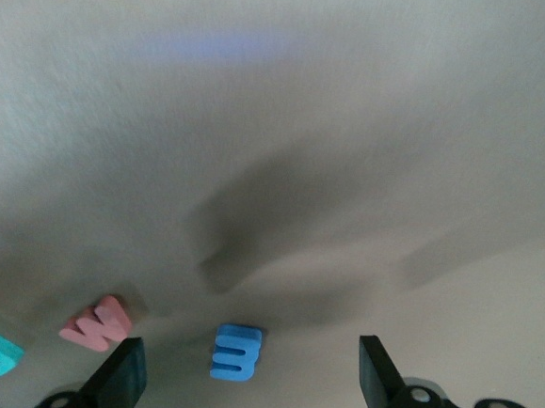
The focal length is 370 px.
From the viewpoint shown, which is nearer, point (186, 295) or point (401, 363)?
point (186, 295)

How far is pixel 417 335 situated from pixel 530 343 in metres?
0.065

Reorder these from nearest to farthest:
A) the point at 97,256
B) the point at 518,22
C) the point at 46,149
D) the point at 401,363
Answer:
the point at 518,22, the point at 46,149, the point at 97,256, the point at 401,363

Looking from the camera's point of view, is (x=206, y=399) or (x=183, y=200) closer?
(x=183, y=200)

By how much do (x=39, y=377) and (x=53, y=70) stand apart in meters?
0.186

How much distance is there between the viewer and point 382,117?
0.137 m

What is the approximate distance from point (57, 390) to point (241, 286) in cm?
14.6

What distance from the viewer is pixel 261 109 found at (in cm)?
13.7

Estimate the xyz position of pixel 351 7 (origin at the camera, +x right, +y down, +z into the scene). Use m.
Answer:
(0.026, -0.065, 0.120)

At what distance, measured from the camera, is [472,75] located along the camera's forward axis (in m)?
0.129

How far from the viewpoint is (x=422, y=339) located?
0.648 ft

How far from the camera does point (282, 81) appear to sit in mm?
132

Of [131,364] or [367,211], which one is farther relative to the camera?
[367,211]

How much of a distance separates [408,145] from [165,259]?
119mm

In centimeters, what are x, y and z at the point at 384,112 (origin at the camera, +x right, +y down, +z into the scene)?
(4.2, -3.4, 13.6)

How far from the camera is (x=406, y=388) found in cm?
10.7

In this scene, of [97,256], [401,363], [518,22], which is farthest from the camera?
[401,363]

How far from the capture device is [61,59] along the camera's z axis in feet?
0.423

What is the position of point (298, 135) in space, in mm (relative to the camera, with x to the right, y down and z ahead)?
(10, -26, 141)

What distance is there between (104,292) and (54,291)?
2.5 cm

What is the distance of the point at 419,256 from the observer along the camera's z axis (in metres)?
0.169

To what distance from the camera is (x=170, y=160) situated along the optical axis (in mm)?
147

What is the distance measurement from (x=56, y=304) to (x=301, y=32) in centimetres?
17.6
